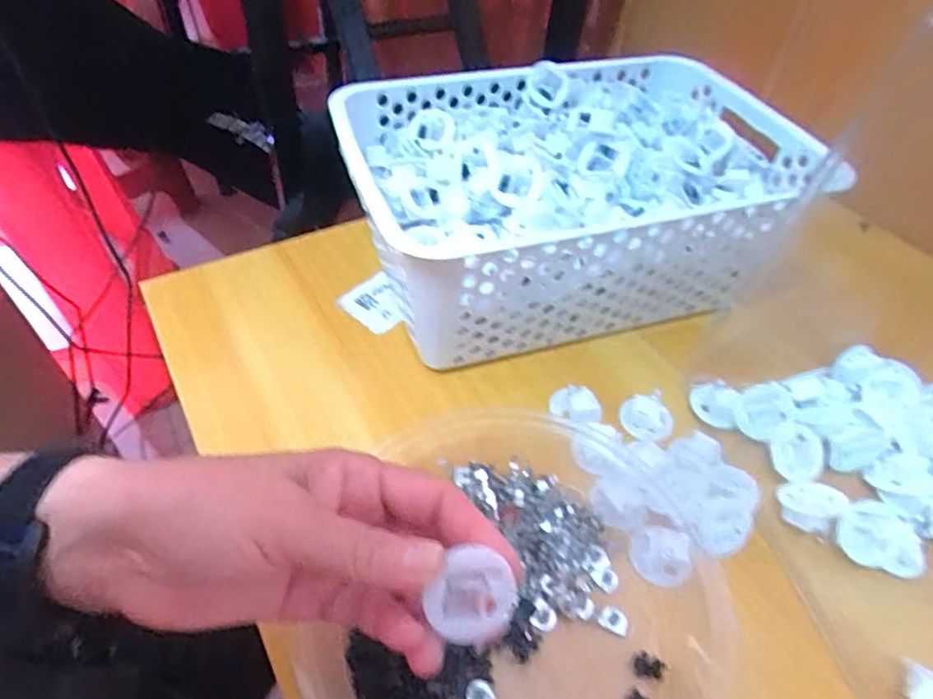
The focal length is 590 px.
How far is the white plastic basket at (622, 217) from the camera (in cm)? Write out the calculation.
Edge pixels: (384, 272), (852, 168)
True size ≈ 35.6 cm
Apparent size = √((852 - 384)² + (272 - 168)²) = 479 px
Distance = focal length × true size / apparent size = 590 × 35.6 / 479 = 43.8 cm
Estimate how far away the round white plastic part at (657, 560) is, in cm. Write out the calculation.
Edge pixels: (629, 556), (692, 556)
True size ≈ 3.4 cm
Apparent size = 692 - 629 = 63 px
Distance = focal length × true size / apparent size = 590 × 3.4 / 63 = 31.8 cm
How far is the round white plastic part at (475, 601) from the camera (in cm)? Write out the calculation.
Edge pixels: (469, 544), (469, 646)
True size ≈ 3.7 cm
Apparent size = 646 - 544 = 102 px
Distance = focal length × true size / apparent size = 590 × 3.7 / 102 = 21.4 cm
